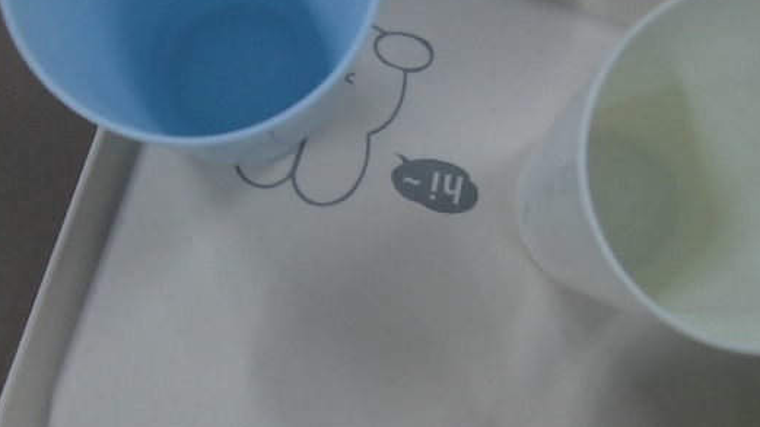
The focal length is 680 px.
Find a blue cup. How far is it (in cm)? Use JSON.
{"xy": [202, 32], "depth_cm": 21.6}
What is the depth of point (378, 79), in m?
0.218
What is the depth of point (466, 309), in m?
0.217
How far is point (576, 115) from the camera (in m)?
0.140
